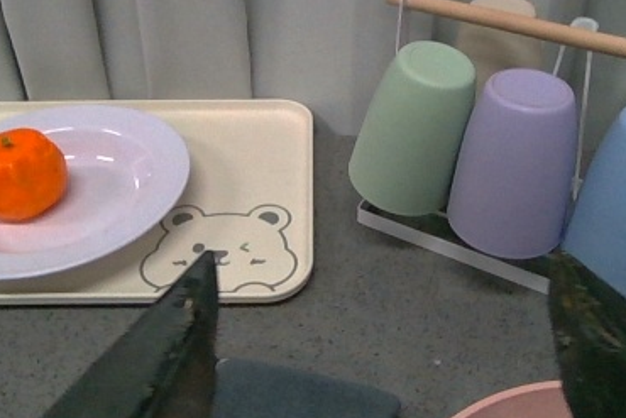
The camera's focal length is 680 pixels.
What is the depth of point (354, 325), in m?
0.454
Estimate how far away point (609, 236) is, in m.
0.392
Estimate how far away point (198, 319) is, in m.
0.084
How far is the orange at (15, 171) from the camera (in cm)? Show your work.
Physical size ≈ 7.1 cm
Endpoints: (2, 132), (30, 217)
Size in the image = √((30 - 2)² + (217 - 132)²) = 89 px
Distance = focal length × physical size / size in the image = 680 × 7.1 / 89 = 54.2 cm
